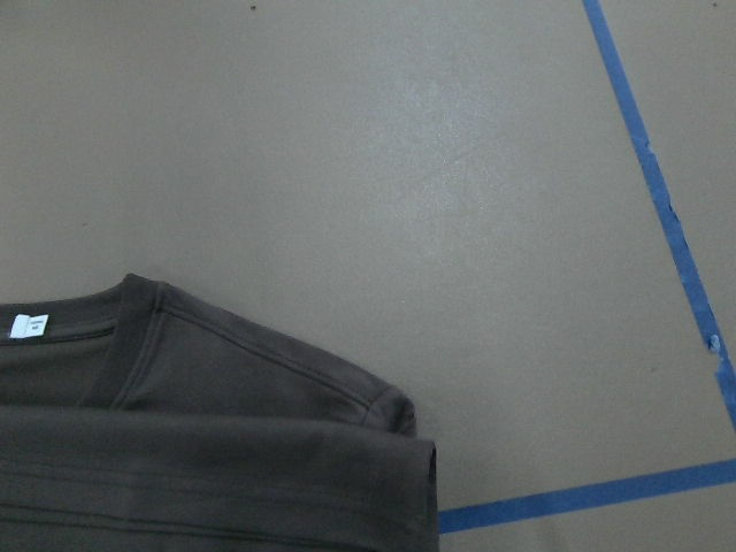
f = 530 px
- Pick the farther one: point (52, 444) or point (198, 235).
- When point (52, 444) and point (198, 235) are compared by camera distance, the farther is point (198, 235).
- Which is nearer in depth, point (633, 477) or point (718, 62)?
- From the camera's viewpoint, the closer of point (633, 477) and point (718, 62) is point (633, 477).
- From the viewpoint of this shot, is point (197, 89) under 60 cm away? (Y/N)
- Y.
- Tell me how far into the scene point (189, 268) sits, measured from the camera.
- From where the picture was taken, point (189, 268) is about 29.7 cm away.
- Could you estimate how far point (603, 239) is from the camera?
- The estimated depth of point (603, 239) from the camera is 29.2 cm.
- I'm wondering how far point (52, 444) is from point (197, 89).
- Measured in 3D, the distance from point (197, 89) to point (52, 444) is 21.9 cm.
